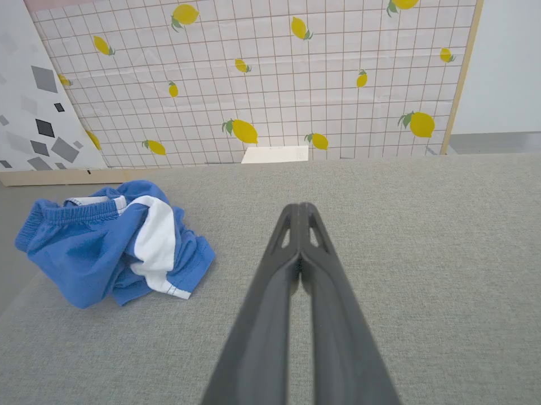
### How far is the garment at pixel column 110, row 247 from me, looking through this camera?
Approximately 9 inches

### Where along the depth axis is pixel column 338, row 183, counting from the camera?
Approximately 15 inches

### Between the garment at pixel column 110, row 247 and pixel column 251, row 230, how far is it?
Approximately 6 inches

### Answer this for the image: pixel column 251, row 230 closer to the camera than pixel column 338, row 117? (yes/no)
Yes

